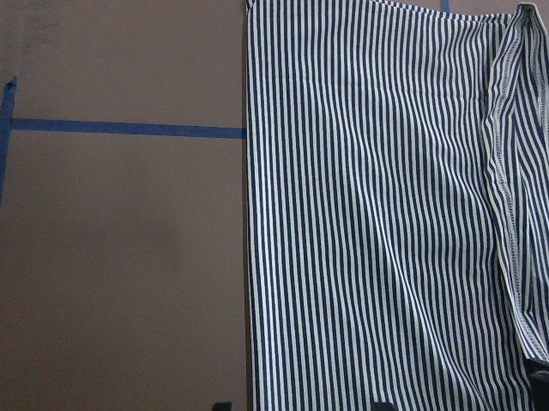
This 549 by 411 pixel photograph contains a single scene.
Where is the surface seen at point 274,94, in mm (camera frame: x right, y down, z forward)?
(-1, -103, 361)

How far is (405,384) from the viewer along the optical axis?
1.075 ft

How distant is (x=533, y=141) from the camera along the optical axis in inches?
15.08

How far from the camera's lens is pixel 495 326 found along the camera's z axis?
34.5 cm

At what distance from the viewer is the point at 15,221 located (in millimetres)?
315

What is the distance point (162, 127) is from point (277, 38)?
0.444 ft

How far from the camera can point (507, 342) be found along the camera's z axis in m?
0.343

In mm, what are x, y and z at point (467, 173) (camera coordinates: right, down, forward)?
(177, -32, 369)

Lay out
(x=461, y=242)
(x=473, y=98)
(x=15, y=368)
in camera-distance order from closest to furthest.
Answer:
(x=15, y=368), (x=461, y=242), (x=473, y=98)

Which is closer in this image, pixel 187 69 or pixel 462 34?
pixel 187 69

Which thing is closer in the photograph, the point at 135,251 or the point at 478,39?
the point at 135,251

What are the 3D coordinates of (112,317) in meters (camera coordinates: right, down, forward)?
(-0.126, 0.085, 0.311)

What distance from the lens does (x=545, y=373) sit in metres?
0.323

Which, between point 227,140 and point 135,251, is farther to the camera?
point 227,140

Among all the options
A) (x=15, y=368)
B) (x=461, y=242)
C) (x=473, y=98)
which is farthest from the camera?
(x=473, y=98)

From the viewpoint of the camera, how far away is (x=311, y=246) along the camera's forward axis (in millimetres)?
340

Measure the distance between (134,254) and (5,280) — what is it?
0.097 m

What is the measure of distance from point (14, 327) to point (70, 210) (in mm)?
97

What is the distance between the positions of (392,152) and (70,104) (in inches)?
11.19

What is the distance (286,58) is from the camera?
1.209 feet

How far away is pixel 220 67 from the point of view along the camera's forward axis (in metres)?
0.360

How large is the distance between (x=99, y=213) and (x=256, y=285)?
0.459 ft

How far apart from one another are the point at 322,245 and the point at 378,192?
0.231 feet
